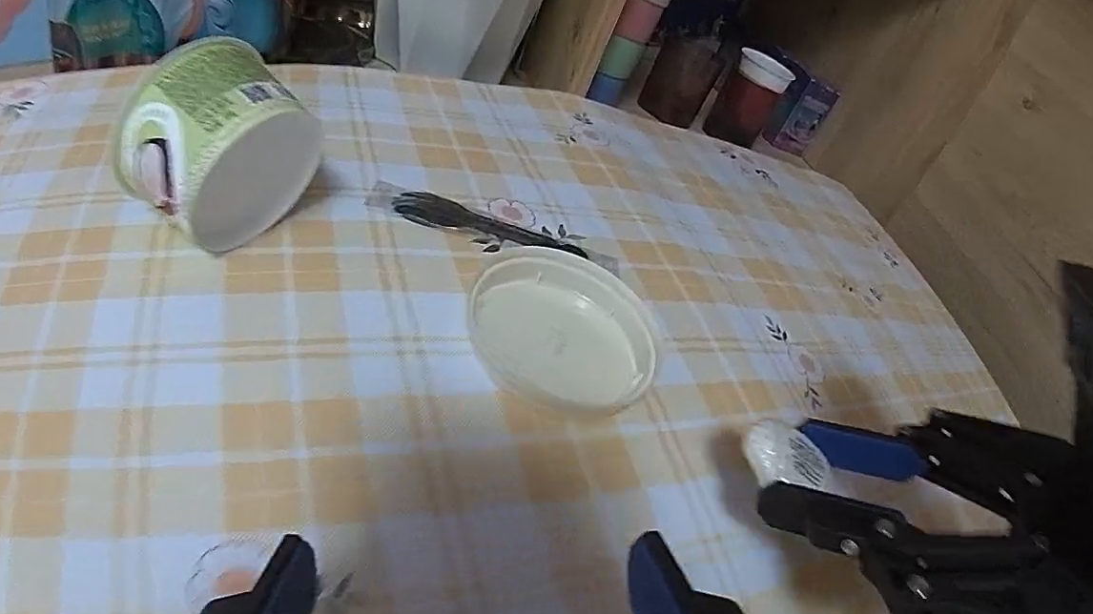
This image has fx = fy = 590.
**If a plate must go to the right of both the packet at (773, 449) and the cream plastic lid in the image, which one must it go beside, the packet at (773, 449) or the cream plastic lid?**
the packet

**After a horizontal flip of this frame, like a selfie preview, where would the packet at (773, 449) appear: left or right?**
left

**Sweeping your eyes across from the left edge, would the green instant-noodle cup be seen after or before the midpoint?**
before

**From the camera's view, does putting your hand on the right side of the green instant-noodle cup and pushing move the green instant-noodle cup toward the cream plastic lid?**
no

